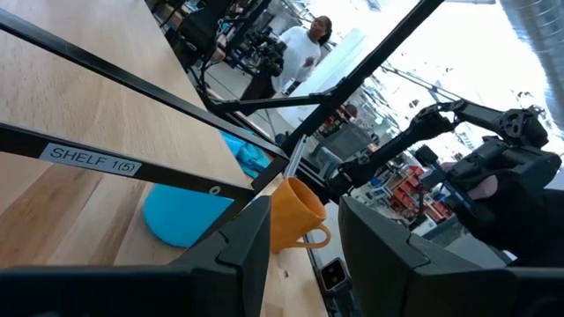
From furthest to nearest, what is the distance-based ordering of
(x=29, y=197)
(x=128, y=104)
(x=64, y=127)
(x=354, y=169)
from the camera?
(x=354, y=169) > (x=29, y=197) > (x=128, y=104) > (x=64, y=127)

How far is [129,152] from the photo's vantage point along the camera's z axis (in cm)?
13.2

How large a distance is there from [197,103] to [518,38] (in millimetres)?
3913

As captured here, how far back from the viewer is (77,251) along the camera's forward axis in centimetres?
23.7

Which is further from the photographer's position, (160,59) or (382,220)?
(160,59)

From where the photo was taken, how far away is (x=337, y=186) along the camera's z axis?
3.181ft

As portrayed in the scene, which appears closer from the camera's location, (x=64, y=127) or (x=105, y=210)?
(x=64, y=127)

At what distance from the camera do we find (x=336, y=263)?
47.5cm

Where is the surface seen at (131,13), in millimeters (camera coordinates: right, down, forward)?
(-163, -158, 303)

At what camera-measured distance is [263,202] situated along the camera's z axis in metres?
0.10

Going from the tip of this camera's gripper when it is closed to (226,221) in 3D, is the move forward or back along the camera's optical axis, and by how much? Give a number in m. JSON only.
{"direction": "forward", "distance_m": 0.104}

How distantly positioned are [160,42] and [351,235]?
0.30 m

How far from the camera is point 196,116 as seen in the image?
129 millimetres

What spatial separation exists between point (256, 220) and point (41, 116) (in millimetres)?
96

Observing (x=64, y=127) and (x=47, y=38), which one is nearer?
(x=47, y=38)

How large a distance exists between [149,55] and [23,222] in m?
0.17

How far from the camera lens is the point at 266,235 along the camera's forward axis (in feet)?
0.29

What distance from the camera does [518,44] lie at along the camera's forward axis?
3.03 metres

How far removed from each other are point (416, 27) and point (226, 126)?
29.95 inches

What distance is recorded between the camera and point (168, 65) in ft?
0.88

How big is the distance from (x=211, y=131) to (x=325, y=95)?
0.61m

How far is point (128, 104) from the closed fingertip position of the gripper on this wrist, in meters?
0.12

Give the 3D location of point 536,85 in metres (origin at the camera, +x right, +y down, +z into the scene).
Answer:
(2.855, -0.853, 3.196)

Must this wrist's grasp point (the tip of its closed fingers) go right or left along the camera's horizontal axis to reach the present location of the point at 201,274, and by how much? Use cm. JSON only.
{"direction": "left", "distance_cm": 2.1}

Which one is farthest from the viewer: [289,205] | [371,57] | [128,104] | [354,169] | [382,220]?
[354,169]

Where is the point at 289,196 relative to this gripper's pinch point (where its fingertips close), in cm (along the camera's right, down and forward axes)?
(-0.2, 3.4, 31.8)

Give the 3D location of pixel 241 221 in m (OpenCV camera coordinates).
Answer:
(-0.012, 0.017, 0.081)
